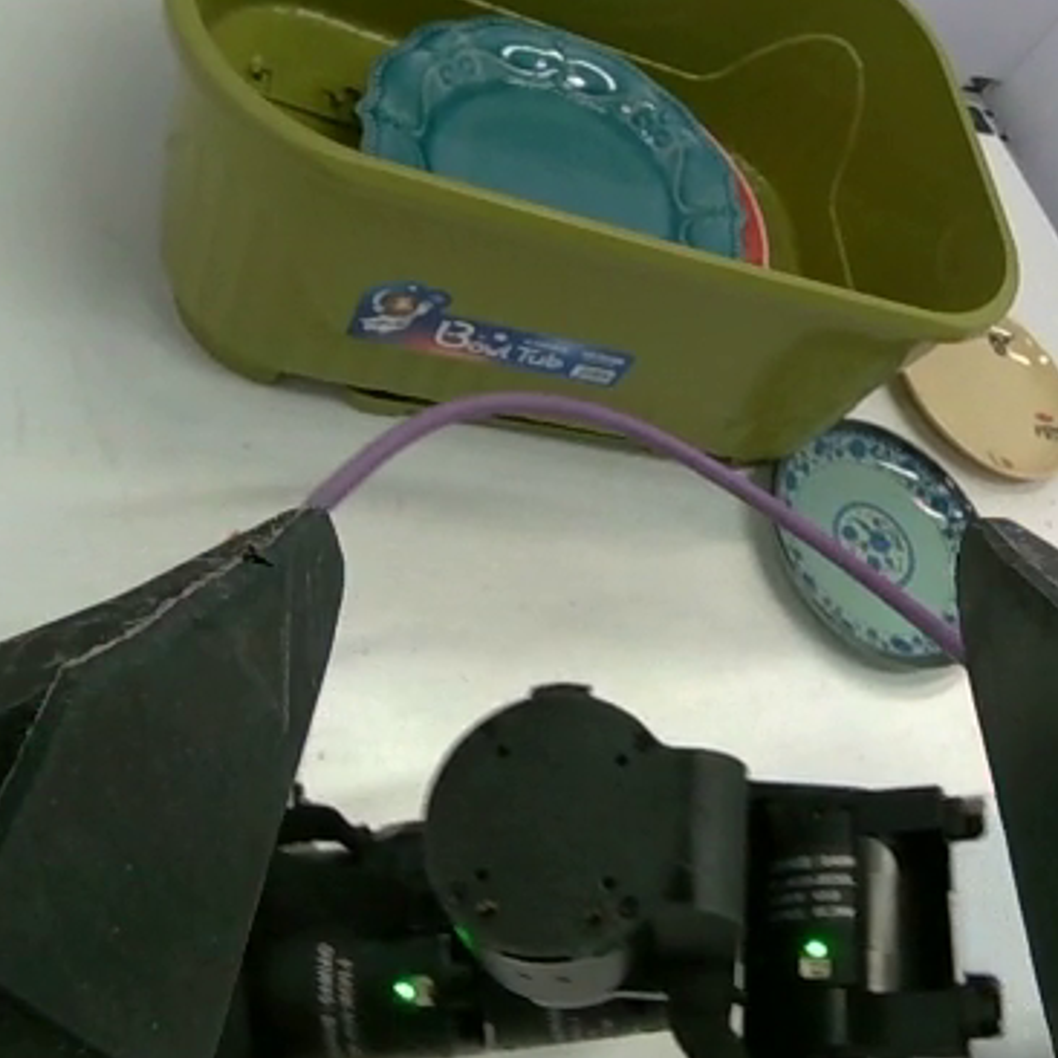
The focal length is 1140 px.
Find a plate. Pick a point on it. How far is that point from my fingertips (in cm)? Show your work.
Where the fingertips would meet: at (642, 540), depth ≈ 14.9 cm
Plate: at (504, 105), depth ≈ 57.1 cm
Forward = object depth − fingertip depth = 57.1 − 14.9 = 42.2 cm
Right of the fingertips ≈ -8.5 cm
Down from the fingertips ≈ -17.1 cm
Total distance = √(forward² + right² + down²) = √(42.2² + (-8.5)² + (-17.1)²) = 46.3 cm
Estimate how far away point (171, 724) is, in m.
0.103
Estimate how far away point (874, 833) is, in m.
0.300
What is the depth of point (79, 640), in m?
0.097
